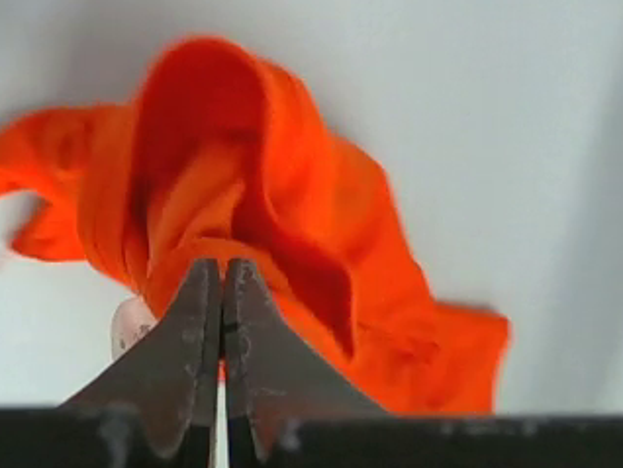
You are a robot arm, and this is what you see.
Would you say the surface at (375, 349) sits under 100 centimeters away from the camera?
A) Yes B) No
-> A
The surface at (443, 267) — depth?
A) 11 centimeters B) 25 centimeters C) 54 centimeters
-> C
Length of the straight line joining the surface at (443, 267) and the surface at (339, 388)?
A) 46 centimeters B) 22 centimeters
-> A
